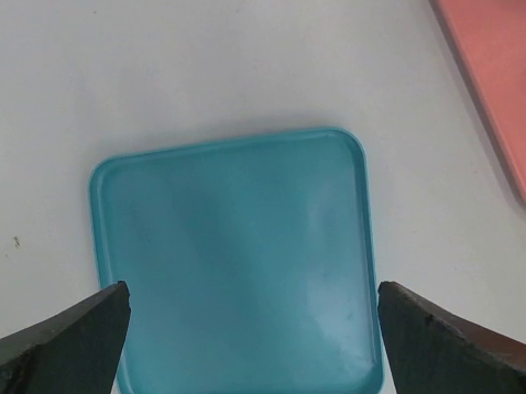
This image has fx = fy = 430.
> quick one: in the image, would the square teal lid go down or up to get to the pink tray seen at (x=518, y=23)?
Up
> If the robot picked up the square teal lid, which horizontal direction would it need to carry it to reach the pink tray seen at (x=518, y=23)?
Right
